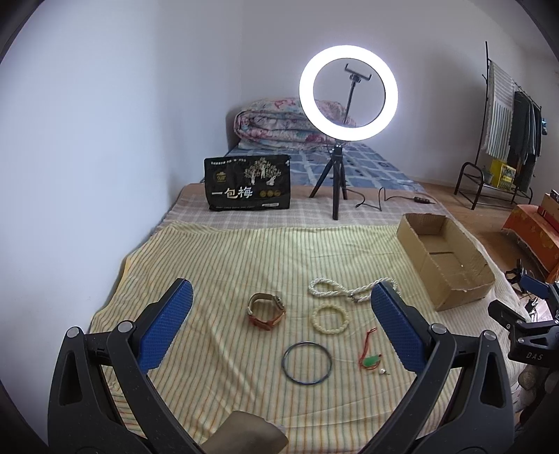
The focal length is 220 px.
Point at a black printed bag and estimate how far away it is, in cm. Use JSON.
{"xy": [249, 182], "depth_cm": 57.1}
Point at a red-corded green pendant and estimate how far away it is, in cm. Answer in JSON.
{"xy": [370, 360], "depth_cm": 24.0}
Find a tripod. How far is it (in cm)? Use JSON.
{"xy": [339, 182], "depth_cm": 56.8}
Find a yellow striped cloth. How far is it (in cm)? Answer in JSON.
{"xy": [245, 258], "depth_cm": 42.5}
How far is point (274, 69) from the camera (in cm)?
137.8
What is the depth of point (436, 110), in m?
1.42
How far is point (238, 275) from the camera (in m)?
0.39
